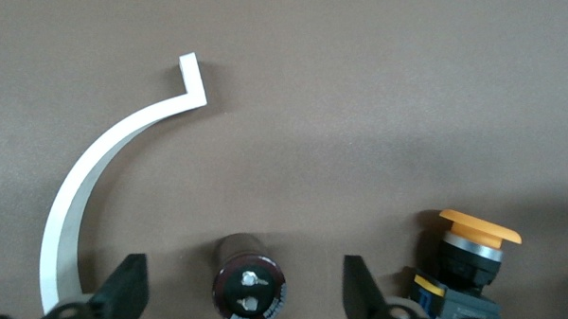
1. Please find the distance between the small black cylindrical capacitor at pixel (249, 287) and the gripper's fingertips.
1.9cm
